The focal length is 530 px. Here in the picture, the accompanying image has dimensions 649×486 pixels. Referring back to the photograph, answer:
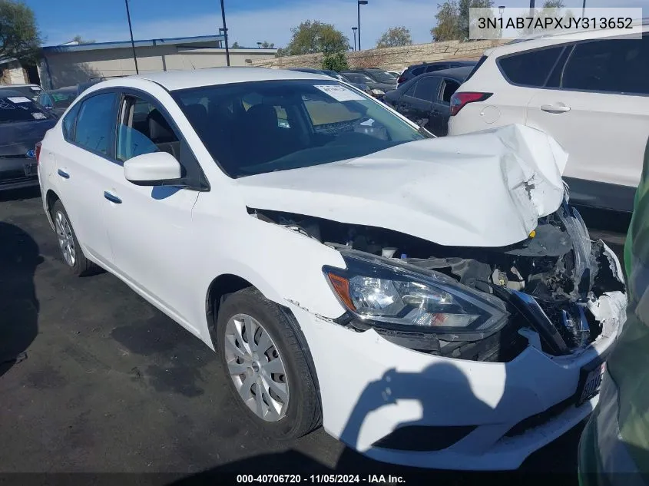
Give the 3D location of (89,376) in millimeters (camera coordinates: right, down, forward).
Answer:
(-1415, 805, 3195)

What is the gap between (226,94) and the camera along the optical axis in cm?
326

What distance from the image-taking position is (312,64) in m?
37.3

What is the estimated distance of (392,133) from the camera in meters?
3.56

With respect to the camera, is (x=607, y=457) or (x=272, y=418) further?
(x=272, y=418)

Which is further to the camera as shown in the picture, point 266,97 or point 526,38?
point 526,38

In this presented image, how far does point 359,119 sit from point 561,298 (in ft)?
5.95

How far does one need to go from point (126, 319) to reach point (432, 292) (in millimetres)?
2612

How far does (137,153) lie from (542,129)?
367 centimetres

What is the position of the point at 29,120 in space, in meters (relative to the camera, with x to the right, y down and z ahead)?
(-4.63, -1.92, 8.34)

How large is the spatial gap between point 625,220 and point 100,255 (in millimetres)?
4918

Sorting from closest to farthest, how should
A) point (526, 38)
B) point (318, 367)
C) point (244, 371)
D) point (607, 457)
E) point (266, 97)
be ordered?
point (607, 457)
point (318, 367)
point (244, 371)
point (266, 97)
point (526, 38)

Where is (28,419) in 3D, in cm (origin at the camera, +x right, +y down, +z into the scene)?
(-158, 94, 282)

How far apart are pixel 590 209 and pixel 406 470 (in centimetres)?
433

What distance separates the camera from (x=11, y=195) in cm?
823

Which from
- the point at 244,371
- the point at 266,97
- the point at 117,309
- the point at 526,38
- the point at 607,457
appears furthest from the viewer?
the point at 526,38

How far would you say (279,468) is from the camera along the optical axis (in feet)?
7.93

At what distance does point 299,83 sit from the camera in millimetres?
3645

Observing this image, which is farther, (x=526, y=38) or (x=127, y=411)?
(x=526, y=38)

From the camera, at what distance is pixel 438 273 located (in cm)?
218

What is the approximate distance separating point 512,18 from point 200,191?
11.3m

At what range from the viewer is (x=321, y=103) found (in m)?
3.59

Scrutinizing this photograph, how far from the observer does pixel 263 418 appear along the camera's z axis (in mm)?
2535
